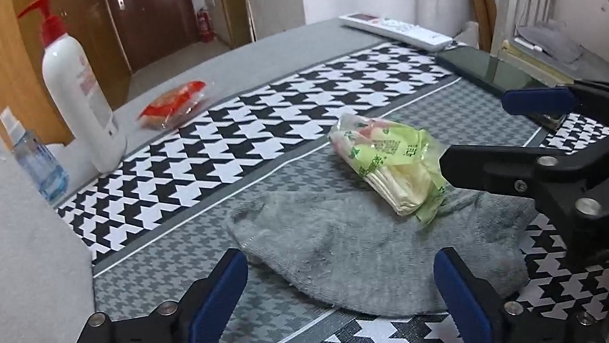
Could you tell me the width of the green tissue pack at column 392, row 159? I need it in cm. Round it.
5 cm

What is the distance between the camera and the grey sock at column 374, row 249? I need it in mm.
About 142 mm from the camera.

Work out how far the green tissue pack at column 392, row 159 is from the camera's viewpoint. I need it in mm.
That's 150 mm.

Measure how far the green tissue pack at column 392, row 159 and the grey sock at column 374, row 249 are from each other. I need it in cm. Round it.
I get 5 cm.

